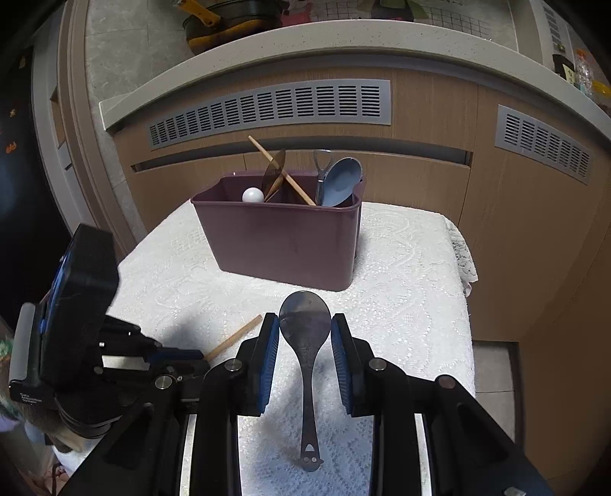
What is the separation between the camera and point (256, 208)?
0.697 ft

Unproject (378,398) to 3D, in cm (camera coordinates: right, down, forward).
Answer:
(2.3, 4.4, 6.2)

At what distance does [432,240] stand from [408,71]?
270 millimetres

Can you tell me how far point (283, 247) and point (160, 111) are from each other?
506mm

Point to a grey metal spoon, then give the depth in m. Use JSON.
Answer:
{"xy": [306, 343], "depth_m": 0.114}

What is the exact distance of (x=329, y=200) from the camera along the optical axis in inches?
9.91

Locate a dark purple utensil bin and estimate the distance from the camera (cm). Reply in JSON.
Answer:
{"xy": [283, 240], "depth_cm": 23.0}

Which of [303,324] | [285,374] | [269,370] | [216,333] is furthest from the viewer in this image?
[216,333]

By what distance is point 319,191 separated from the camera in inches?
9.76

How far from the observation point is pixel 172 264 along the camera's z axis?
1.047 feet

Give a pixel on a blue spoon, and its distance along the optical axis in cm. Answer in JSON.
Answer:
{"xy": [340, 181], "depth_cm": 24.2}

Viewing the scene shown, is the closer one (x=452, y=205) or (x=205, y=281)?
(x=205, y=281)

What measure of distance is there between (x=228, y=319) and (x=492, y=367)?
863mm

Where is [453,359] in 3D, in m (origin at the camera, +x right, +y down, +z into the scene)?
(0.139, 0.093, 0.173)

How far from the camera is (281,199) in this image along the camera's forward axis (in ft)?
0.865

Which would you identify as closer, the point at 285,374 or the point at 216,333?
the point at 285,374

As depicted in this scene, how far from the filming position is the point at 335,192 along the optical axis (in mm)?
248

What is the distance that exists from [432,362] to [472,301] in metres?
0.437

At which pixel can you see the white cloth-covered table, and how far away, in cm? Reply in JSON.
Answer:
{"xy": [412, 275], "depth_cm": 26.2}

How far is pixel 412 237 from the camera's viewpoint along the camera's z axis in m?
0.319

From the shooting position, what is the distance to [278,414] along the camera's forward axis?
0.518 ft
